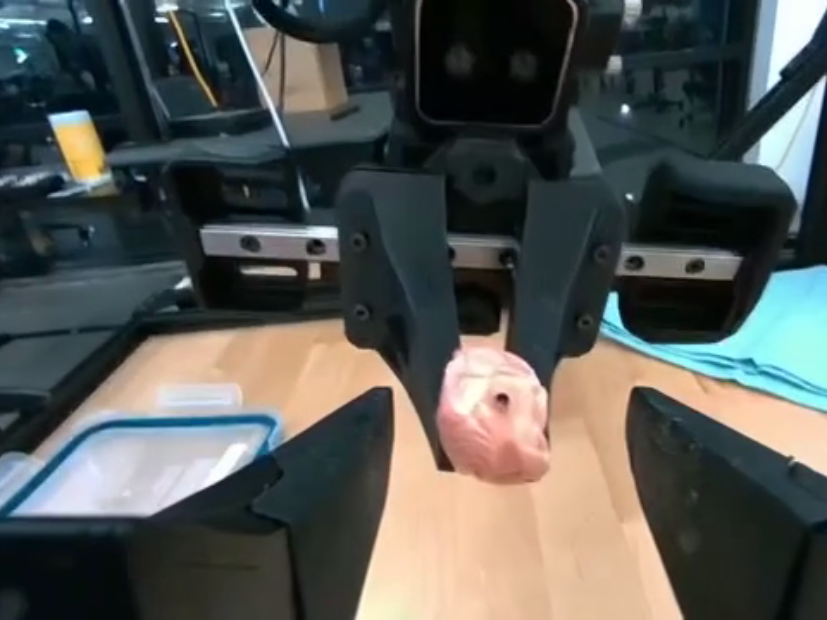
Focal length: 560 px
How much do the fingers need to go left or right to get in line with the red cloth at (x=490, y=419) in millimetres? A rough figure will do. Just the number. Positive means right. -5
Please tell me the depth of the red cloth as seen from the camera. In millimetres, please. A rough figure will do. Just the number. 106
